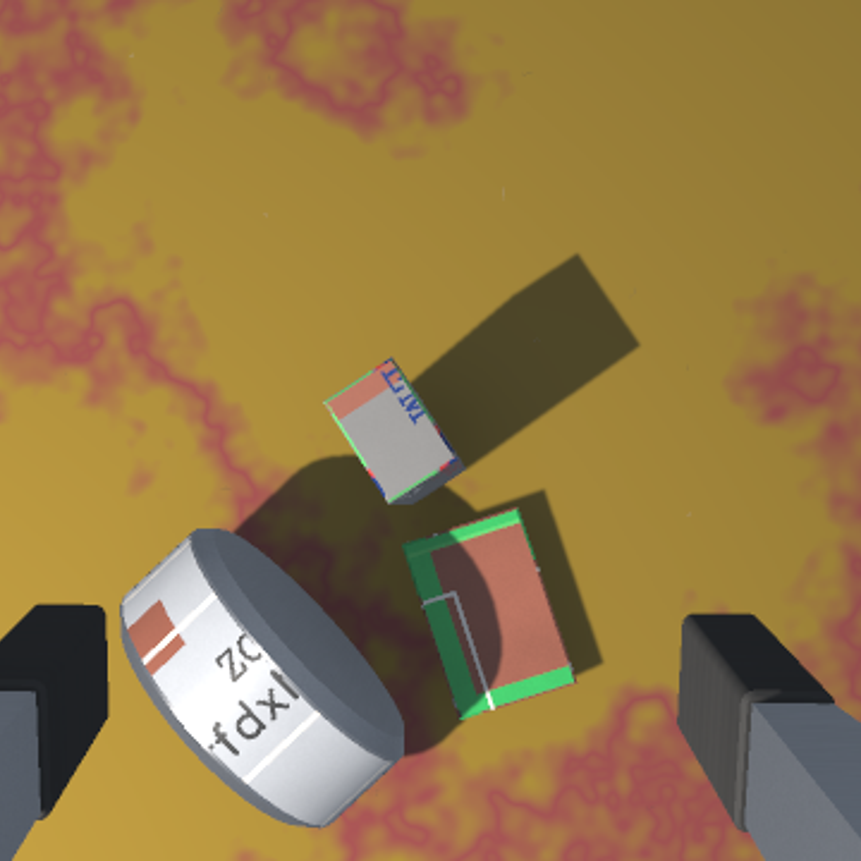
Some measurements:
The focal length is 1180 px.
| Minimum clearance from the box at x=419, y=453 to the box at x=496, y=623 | 11 mm |
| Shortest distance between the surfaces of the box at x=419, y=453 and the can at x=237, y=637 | 42 mm |
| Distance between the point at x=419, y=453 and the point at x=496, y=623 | 84 mm |
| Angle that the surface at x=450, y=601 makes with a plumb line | 90 degrees |
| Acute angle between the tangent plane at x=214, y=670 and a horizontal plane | 11 degrees |
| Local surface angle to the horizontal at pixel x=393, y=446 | 0 degrees |
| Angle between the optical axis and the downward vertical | 5 degrees |
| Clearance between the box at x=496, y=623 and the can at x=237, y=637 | 17 mm |
